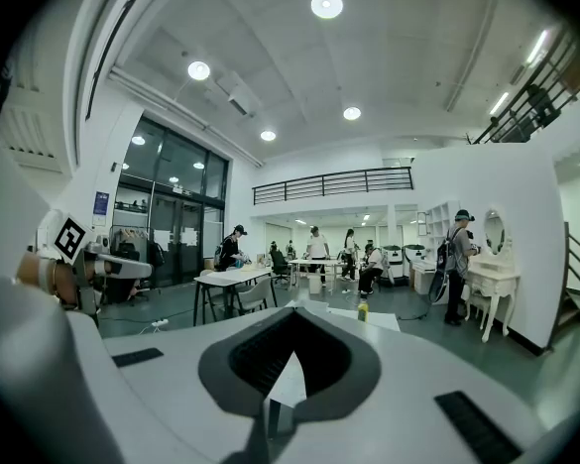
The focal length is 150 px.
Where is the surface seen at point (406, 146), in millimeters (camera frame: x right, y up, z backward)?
(5065, 3809, -5030)

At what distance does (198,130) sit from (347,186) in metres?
5.540

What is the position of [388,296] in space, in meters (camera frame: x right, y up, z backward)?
(2.119, -1.413, -2.731)

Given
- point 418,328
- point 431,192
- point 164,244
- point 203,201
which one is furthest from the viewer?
point 203,201

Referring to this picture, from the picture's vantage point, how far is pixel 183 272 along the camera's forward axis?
3.979 meters

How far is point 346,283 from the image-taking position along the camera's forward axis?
4199mm

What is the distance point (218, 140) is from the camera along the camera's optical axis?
4.899 m

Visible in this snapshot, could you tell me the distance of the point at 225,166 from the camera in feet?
19.002

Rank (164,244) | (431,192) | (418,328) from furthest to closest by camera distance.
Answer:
1. (164,244)
2. (431,192)
3. (418,328)

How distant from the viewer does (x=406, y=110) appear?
3.694 metres

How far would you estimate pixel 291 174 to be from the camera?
596.6cm

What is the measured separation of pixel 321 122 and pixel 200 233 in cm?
604.7

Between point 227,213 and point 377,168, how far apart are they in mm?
5728

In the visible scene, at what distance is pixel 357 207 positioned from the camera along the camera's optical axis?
15.429 ft

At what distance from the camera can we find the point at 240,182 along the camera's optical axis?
6048 mm

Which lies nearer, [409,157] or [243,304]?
[243,304]

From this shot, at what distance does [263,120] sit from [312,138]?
2109 millimetres

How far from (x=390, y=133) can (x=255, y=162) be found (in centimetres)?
573.7

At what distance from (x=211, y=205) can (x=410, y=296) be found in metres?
6.478

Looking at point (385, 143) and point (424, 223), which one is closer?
point (424, 223)

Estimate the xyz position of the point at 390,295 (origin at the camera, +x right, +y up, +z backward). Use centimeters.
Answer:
(218.8, -140.9, -275.4)

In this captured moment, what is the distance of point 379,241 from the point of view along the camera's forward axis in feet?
28.134

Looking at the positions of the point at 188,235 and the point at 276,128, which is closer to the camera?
the point at 188,235
